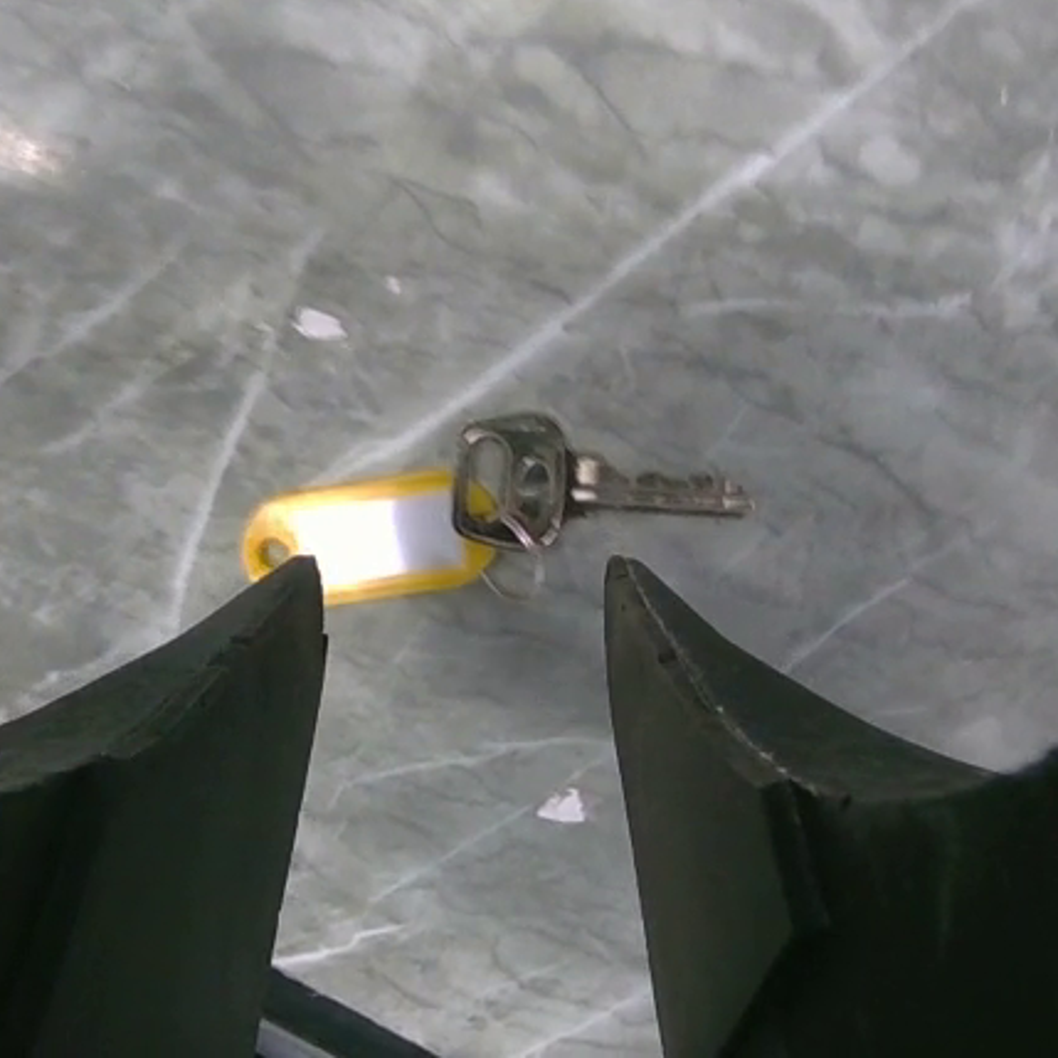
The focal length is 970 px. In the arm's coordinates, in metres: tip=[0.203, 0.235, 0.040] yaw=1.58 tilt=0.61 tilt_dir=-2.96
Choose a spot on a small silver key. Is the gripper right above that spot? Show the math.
Small silver key: at (521, 479)
Where the gripper would land: (487, 519)
Error right in the image ≈ 0.006 m
Error up in the image ≈ 0.007 m
Image right, in the arm's axes = (cos(yaw), sin(yaw)) = (cos(1.58), sin(1.58)) = (-0.009, 1.000)
Image up, in the arm's axes = (-sin(yaw), cos(yaw)) = (-1.000, -0.009)
Move = error right · image right + error up · image up = 0.006 · (-0.009, 1.000) + 0.007 · (-1.000, -0.009) = (-0.007, 0.006) m
Target = tip + move = (0.203, 0.235) + (-0.007, 0.006) = (0.196, 0.241) m
Length of the move = √((-0.007)² + 0.006²) = 0.009 m
Lined up (within 0.02 m)? 0.009 < 0.02, so yes
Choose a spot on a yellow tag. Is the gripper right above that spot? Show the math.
Yellow tag: at (381, 538)
Where the gripper would land: (487, 519)
Error right in the image ≈ -0.020 m
Error up in the image ≈ -0.005 m
Image right, in the arm's axes = (cos(yaw), sin(yaw)) = (cos(1.58), sin(1.58)) = (-0.009, 1.000)
Image up, in the arm's axes = (-sin(yaw), cos(yaw)) = (-1.000, -0.009)
Move = error right · image right + error up · image up = -0.020 · (-0.009, 1.000) + (-0.005) · (-1.000, -0.009) = (0.005, -0.020) m
Target = tip + move = (0.203, 0.235) + (0.005, -0.020) = (0.208, 0.215) m
Length of the move = √(0.005² + (-0.020)²) = 0.021 m
Lined up (within 0.02 m)? 0.021 ≥ 0.02, so no
